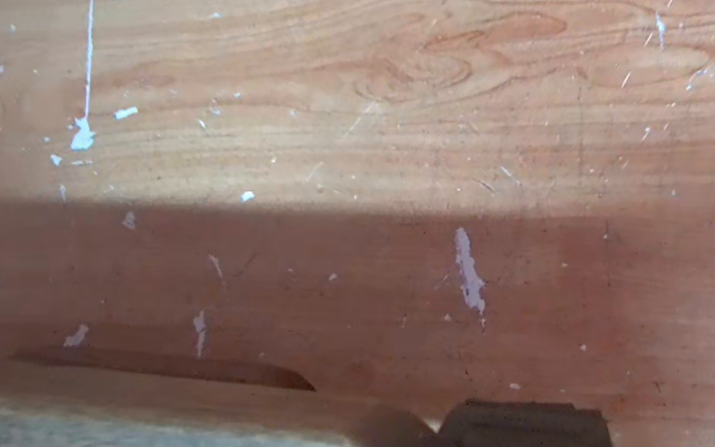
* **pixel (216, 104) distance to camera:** 26.5 centimeters.
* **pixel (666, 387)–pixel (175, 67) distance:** 22.4 centimeters.
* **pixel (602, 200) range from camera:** 19.0 centimeters.
